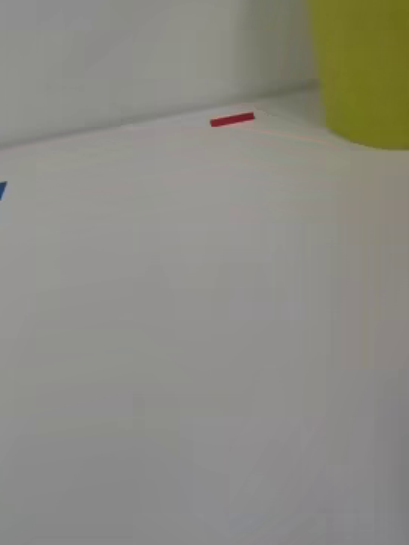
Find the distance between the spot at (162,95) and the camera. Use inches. Approximately 24.9 inches.
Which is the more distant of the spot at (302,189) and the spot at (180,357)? The spot at (302,189).
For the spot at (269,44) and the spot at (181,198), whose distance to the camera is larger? The spot at (269,44).
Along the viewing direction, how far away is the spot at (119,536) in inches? Approximately 10.8 inches.
